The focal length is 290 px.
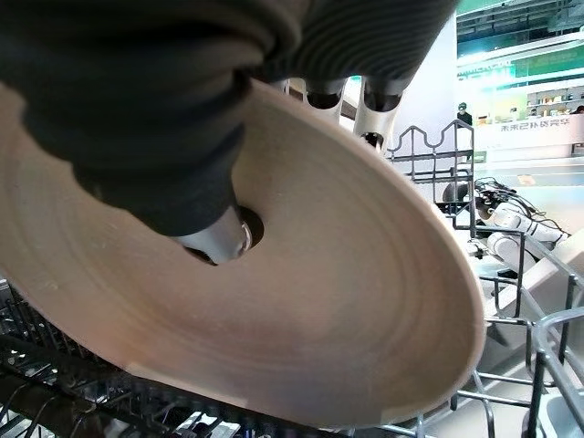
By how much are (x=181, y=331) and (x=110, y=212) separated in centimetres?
9.6

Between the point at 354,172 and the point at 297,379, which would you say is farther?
the point at 297,379

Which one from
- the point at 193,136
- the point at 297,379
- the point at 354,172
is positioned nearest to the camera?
the point at 193,136

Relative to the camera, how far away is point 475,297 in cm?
9.3

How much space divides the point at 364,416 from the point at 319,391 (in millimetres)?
28

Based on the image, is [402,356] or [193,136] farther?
[402,356]

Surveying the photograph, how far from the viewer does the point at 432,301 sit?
0.347 ft

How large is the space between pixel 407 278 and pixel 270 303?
0.250ft

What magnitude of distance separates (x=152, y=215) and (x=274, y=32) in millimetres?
43

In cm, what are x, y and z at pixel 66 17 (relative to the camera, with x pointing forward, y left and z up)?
(3.8, 2.8, 2.8)

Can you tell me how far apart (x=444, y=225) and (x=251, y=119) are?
63 millimetres

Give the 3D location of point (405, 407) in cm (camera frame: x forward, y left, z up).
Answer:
(13.8, -6.0, -8.3)

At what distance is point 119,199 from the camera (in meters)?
0.058

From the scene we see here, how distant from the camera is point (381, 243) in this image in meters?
0.102

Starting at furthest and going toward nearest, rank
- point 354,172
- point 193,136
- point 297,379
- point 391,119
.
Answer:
point 297,379, point 391,119, point 354,172, point 193,136

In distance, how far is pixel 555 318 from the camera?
0.494ft

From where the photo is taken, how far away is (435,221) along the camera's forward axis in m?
0.084

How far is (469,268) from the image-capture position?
0.294 feet

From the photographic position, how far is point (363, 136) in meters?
0.134

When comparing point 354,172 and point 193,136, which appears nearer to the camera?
point 193,136

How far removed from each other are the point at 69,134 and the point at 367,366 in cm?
15.3

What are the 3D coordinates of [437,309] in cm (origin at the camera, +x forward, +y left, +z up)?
(10.6, -5.8, -2.8)

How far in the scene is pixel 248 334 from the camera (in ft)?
0.608
